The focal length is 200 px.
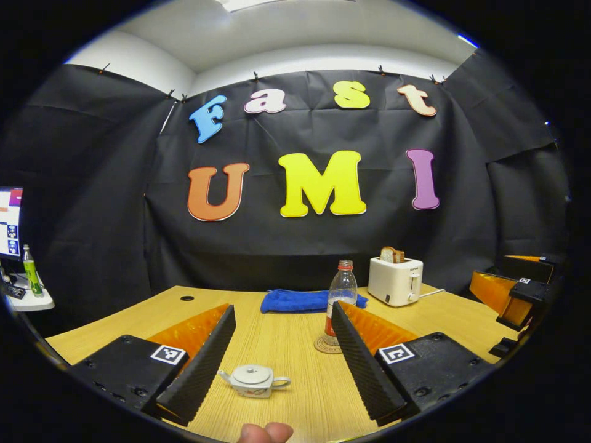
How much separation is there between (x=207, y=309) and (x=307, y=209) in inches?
21.41

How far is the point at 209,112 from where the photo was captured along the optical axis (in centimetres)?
89.0

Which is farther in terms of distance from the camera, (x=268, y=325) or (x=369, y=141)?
(x=369, y=141)

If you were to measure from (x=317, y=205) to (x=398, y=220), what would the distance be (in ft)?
1.104

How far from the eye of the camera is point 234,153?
33.18 inches

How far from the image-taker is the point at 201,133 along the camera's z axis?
2.868ft

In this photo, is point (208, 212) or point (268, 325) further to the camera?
point (208, 212)

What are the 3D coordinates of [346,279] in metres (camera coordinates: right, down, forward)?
(0.095, 0.122, 0.343)

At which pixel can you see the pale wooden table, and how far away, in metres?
[289,344], 0.359 metres

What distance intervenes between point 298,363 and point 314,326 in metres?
0.173

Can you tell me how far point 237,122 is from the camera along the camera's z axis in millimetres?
868

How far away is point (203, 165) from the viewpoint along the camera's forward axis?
0.842 metres

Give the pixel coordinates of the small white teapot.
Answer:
[254, 381]

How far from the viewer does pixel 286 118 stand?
82.3 centimetres

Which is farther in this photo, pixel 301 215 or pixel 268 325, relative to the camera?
pixel 301 215

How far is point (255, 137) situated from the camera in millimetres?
836

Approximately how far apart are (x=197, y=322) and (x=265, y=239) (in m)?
0.649

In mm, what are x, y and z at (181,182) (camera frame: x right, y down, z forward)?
(-546, -219, 822)

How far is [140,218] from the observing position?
0.731 meters
